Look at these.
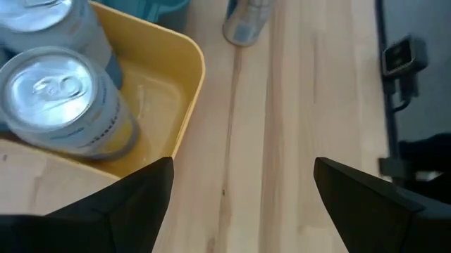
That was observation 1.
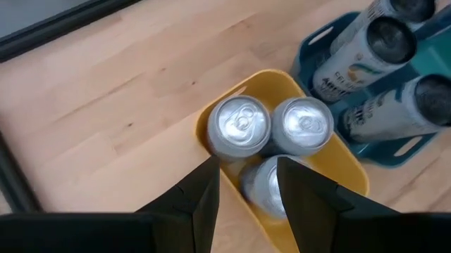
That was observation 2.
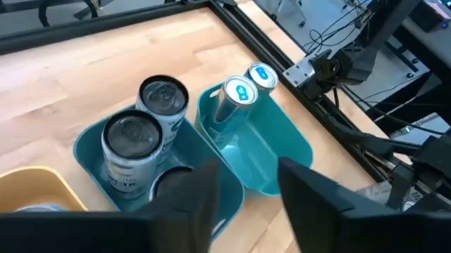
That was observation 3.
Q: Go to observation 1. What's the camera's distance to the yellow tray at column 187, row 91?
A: 269 mm
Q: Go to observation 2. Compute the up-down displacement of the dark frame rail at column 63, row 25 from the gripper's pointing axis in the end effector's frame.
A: up 85 mm
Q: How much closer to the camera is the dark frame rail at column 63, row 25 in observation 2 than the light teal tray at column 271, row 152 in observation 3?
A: 134 mm
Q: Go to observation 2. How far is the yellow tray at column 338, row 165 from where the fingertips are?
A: 239 mm
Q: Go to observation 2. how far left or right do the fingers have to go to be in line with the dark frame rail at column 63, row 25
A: left 250 mm
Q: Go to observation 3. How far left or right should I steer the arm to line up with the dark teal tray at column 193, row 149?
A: left 63 mm
